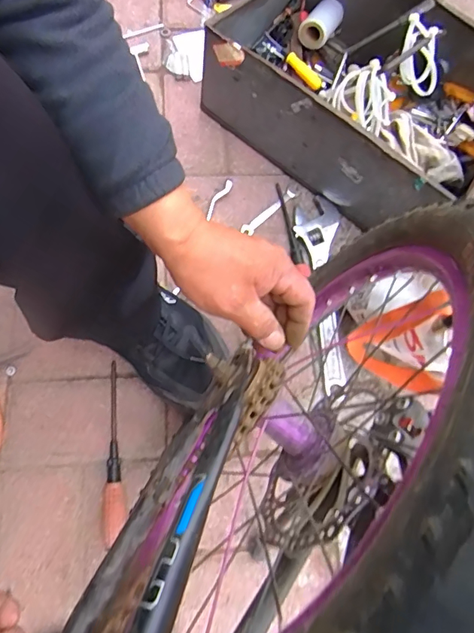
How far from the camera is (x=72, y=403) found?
58.7cm

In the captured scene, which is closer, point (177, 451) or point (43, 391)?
point (177, 451)

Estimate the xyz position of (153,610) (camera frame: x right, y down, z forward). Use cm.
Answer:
(-3.9, 13.0, 22.8)

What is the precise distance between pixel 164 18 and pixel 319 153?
1.363ft

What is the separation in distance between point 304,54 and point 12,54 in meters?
0.57

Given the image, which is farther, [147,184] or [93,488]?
[93,488]

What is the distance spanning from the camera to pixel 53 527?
56.1cm

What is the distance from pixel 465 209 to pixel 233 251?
170mm

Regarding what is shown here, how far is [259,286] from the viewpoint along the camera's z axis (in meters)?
0.35

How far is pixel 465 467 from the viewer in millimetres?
178

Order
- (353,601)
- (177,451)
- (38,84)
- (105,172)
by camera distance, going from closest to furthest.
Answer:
(353,601), (38,84), (105,172), (177,451)

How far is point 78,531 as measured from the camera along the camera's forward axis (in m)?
0.56

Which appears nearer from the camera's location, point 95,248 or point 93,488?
point 95,248

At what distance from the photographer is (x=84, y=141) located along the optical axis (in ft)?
0.96

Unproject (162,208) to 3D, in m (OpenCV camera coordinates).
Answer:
(-0.057, -0.084, 0.332)

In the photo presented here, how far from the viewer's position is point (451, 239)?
31.3 centimetres

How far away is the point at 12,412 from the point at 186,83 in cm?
56.0

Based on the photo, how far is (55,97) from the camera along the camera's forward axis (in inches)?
10.89

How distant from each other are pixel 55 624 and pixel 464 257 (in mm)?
561

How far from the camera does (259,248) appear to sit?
0.35 metres

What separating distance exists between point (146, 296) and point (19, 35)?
0.27m

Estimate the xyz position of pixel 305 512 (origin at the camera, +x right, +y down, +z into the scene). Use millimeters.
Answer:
(50, 142, 370)

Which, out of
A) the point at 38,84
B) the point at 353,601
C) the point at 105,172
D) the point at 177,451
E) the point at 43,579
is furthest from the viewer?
the point at 43,579
